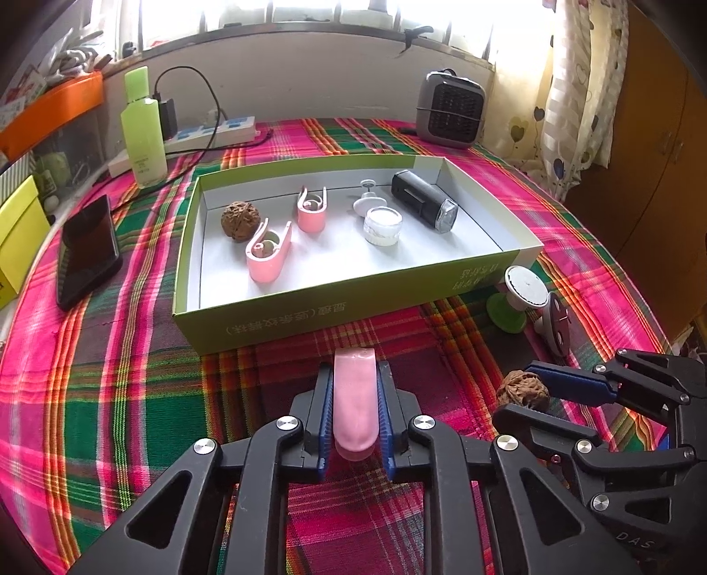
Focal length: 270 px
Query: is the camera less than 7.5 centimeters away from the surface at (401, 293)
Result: no
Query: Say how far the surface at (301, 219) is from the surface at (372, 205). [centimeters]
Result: 5.4 centimeters
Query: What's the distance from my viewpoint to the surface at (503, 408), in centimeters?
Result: 10.2 centimeters
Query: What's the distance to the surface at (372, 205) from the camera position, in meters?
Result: 0.197 meters
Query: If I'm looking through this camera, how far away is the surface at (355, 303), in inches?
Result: 5.3 inches
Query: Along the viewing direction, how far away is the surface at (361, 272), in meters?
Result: 0.175 meters
